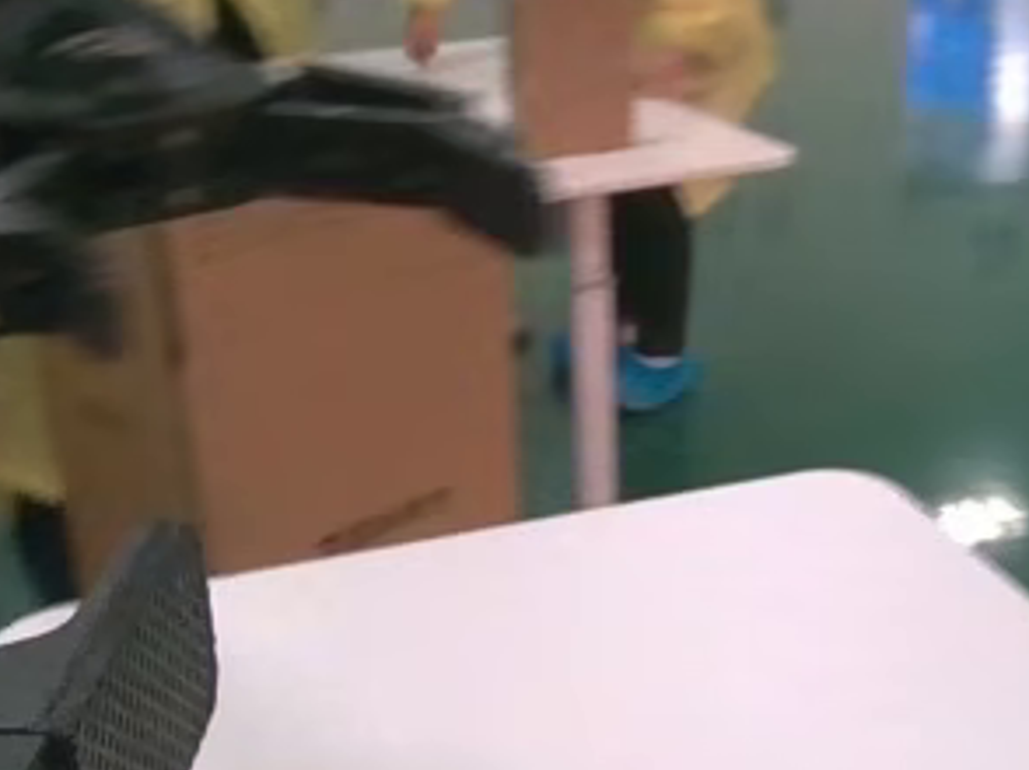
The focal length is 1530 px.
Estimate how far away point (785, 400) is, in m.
2.746
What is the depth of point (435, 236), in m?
1.429
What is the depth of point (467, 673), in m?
0.819
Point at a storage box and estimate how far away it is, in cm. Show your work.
Position in the image: (295, 421)
Opposite edges: (50, 400), (511, 371)
Size in pixels = √((511 - 50)² + (400 - 371)²) = 462 px
Real size ≈ 44.6 cm
Depth = focal length · real size / size in pixels = 1530 · 44.6 / 462 = 147.7 cm
